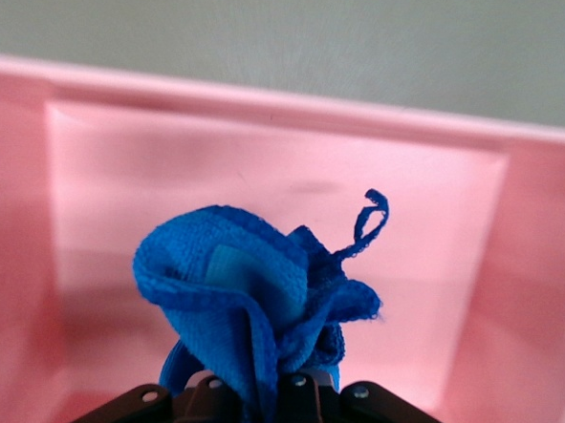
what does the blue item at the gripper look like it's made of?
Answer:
It looks like a soft woven or knitted fabric.
What depth would a depth sensor at the camera report for the surface at (27,246)?
Answer:
22.8 cm.
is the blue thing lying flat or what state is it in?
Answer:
Bunched up and crumpled
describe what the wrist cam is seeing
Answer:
A crumpled blue cloth with a thin loop sticking out sits at the black gripper fingers at the bottom of the view. Behind it is the inside of a pink bin with smooth walls. A plain grey surface shows beyond the bin's rim.
Work out whether the surface at (240,127) or the surface at (202,331) is the more distant one.
Answer:
The surface at (240,127).
How far off is the surface at (396,412) from whoever took this picture?
Answer:
9.7 cm.
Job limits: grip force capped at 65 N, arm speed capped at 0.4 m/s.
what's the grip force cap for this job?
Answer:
The grip force is capped at 65 N.
Who's farther from the camera here, the wad at (258,294) or the surface at (403,288)?
Answer:
The surface at (403,288).
